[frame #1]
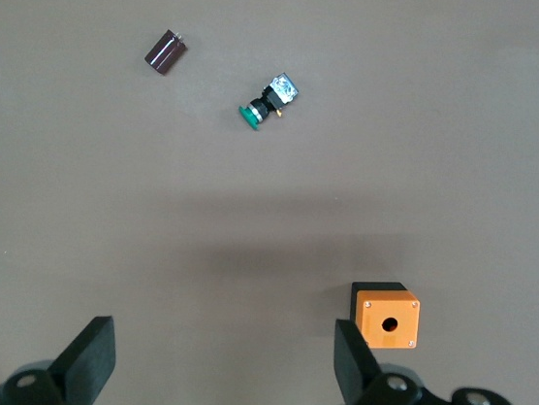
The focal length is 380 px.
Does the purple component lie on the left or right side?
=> left
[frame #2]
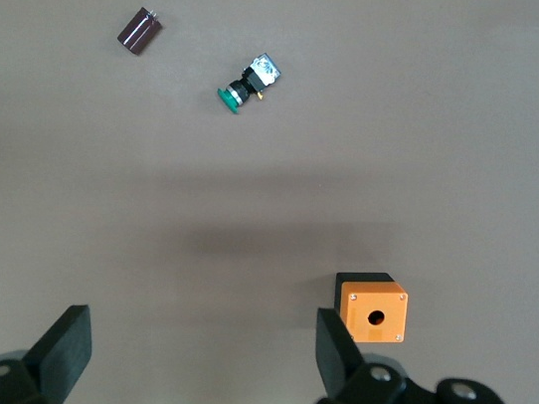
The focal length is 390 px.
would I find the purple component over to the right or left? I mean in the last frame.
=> left
